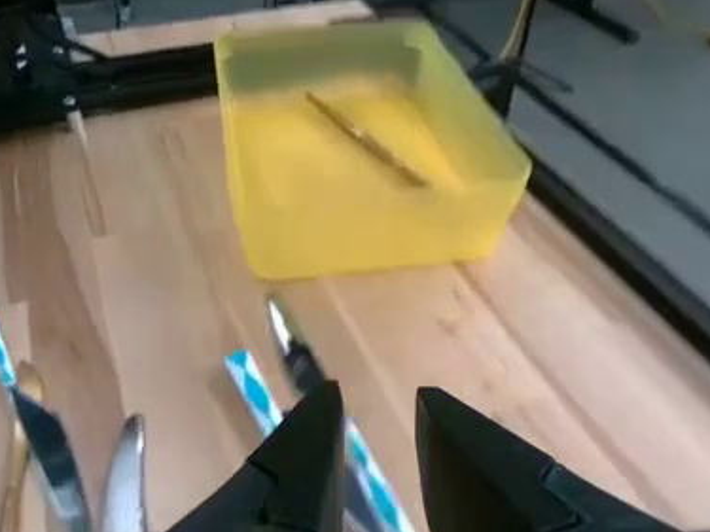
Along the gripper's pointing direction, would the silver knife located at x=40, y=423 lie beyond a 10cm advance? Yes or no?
yes
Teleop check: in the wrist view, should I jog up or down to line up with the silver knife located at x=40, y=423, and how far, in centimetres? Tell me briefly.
Jog 11.4cm down.
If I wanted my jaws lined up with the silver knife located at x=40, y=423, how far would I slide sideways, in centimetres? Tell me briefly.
Estimate: 16.4cm left.
